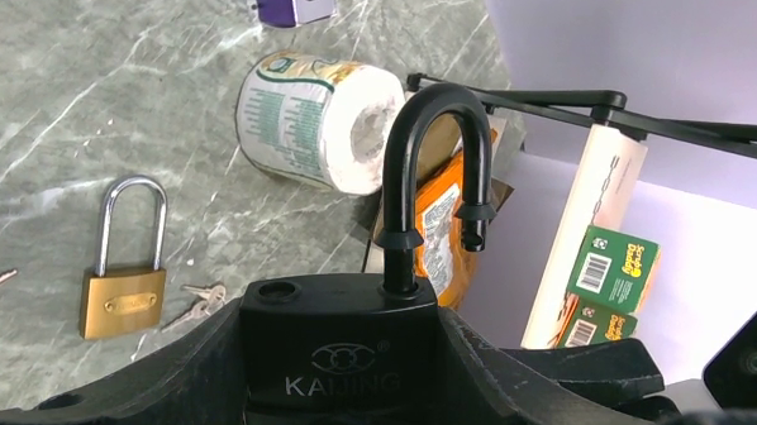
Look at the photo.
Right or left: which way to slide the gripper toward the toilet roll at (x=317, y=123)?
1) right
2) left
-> 2) left
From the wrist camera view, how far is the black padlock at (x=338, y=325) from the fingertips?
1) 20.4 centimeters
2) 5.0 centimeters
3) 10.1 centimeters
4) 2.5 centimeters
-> 4) 2.5 centimeters
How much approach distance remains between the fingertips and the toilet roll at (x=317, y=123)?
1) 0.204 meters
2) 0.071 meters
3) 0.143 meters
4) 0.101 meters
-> 1) 0.204 meters
